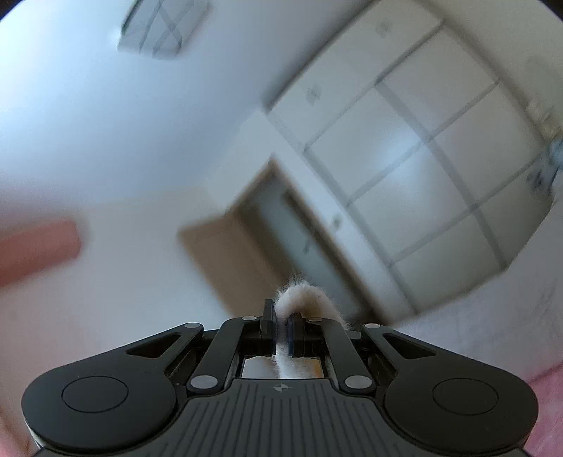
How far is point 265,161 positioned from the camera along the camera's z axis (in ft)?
7.737

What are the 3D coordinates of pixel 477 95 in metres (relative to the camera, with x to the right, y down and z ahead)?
(1.467, -1.111, 1.291)

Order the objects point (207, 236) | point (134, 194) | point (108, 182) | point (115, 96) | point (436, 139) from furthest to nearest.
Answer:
1. point (207, 236)
2. point (134, 194)
3. point (108, 182)
4. point (436, 139)
5. point (115, 96)

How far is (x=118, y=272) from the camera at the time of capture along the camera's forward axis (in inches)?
78.92

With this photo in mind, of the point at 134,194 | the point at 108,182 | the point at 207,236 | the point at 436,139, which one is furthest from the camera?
the point at 207,236

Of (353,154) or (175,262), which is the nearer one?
(353,154)

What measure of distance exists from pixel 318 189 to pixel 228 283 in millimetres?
1242

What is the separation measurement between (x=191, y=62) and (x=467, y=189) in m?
2.120

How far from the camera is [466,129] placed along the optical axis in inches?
56.40

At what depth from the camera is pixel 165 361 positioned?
0.208 feet

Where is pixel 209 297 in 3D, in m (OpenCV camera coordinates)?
(-0.638, 0.482, 2.397)

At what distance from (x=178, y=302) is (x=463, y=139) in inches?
105.39

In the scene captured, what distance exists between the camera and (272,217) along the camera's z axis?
2.776 metres

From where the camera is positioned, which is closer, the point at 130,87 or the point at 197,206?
the point at 130,87

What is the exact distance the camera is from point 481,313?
0.702m

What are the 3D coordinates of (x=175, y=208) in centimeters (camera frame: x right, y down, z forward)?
(-105.8, -38.9, 257.4)

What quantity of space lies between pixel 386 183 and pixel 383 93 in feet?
2.429

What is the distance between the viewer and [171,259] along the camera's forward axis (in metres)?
2.343

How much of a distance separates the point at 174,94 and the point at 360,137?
1459 mm

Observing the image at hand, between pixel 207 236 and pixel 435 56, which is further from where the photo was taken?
pixel 207 236

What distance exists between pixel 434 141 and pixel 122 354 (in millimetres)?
2127

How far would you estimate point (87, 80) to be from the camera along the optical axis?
1.035m

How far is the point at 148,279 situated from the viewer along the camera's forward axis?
2141mm
